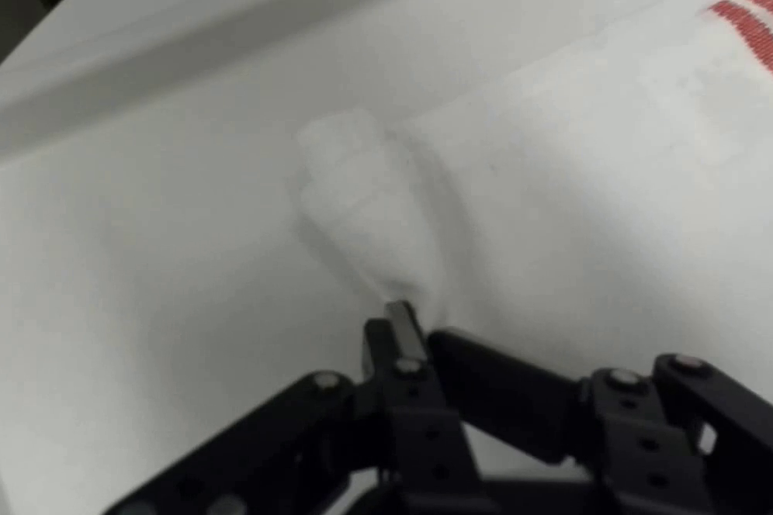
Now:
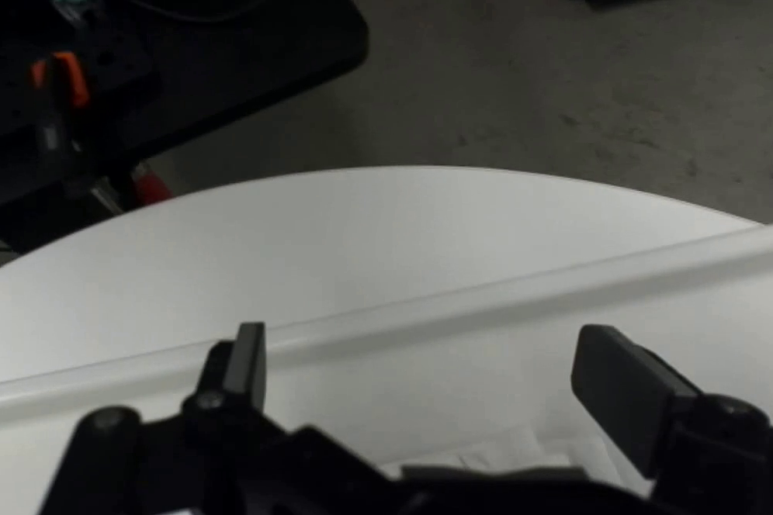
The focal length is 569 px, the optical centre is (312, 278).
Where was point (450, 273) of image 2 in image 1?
out of view
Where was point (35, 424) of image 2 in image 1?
[326, 26]
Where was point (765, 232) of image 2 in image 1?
out of view
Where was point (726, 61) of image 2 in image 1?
out of view
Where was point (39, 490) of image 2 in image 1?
[368, 88]
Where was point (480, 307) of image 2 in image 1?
out of view
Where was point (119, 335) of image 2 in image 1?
out of view
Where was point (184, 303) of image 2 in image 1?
out of view
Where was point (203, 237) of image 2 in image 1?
out of view
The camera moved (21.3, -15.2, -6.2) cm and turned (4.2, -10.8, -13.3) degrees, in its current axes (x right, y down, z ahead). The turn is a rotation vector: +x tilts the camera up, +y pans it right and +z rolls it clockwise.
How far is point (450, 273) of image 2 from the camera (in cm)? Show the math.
Match in image 1: out of view, so can't triangulate
Depth ≈ 30.0 cm
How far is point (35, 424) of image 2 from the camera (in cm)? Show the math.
Match in image 1: (326, 26)
Lens distortion: small
With the camera's turn undone = (326, 26) rotated by (-4.2, 10.8, 13.3) degrees = (486, 89)
Shift in x = 486 - 35 = 451 px
Pixels from centre = 486 - 312 = 174 px
Depth = (focal length × move right - pixels from centre × move ahead) / shift = (569 × 21.3 - 174 × (-6.2)) / 451 = (12119.7 - (-1078.8)) / 451 = 13198.5 / 451 = 29.3 cm
